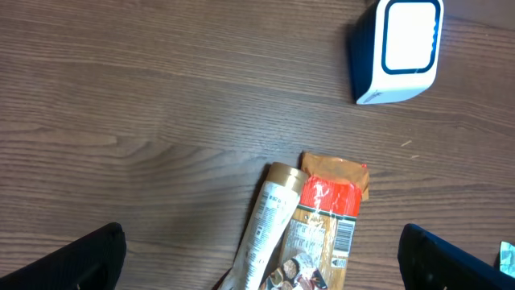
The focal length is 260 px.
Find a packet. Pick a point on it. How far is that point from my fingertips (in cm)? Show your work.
Where the fingertips would meet: at (256, 238), depth ≈ 9.5 cm
Packet: at (319, 234), depth ≈ 31.6 cm
Ahead = object depth − fingertip depth = 31.6 − 9.5 = 22.1 cm
Right of the fingertips ≈ 7.4 cm
Down from the fingertips ≈ 7.3 cm
Straight-line distance = √(ahead² + right² + down²) = √(22.1² + 7.4² + 7.3²) = 24.4 cm
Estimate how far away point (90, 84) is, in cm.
32.2
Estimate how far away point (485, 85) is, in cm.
41.3
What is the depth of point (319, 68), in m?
0.371
